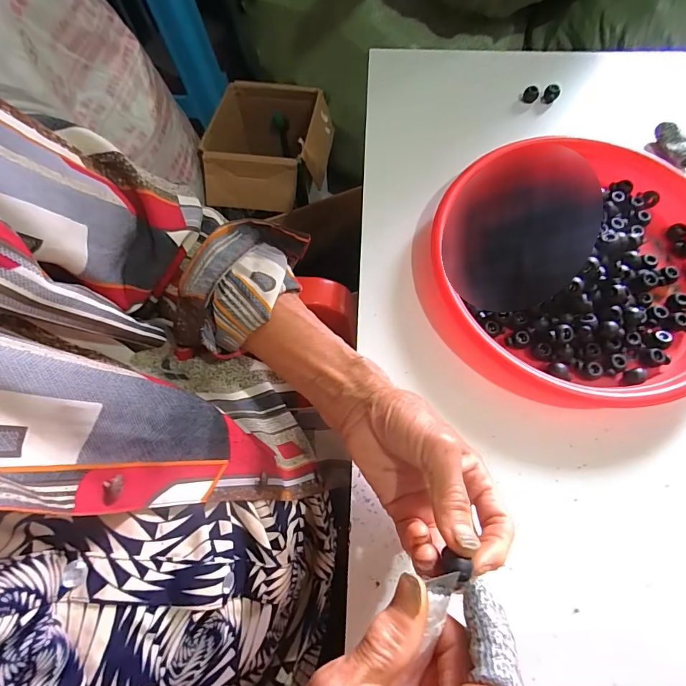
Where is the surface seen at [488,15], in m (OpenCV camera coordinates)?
(0.251, -0.566, 0.695)

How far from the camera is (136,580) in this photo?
22.2cm

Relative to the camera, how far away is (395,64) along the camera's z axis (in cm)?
46.7

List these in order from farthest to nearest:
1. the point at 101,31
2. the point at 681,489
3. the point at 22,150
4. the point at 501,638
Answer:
1. the point at 101,31
2. the point at 681,489
3. the point at 22,150
4. the point at 501,638

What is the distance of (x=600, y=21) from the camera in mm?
692

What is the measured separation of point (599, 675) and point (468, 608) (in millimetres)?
155

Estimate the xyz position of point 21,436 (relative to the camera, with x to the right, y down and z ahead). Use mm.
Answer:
(-142, 41, 178)

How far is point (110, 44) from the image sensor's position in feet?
1.771

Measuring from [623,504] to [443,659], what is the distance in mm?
195

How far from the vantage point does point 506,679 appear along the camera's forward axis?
164mm

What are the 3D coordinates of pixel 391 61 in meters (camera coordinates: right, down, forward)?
(0.056, -0.328, 0.469)

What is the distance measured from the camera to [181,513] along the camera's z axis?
0.252m

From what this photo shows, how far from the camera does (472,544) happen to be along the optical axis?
203mm

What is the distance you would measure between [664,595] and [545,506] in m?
0.089

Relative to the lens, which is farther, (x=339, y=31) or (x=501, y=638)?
(x=339, y=31)

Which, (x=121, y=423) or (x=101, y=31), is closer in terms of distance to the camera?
(x=121, y=423)

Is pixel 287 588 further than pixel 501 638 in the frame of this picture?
Yes

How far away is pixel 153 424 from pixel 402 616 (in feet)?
0.543

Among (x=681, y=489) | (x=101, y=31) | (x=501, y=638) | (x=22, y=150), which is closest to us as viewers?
(x=501, y=638)

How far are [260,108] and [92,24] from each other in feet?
1.145

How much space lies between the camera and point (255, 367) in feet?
1.233

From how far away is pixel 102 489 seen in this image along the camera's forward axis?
0.214 meters

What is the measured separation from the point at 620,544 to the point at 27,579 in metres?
0.355
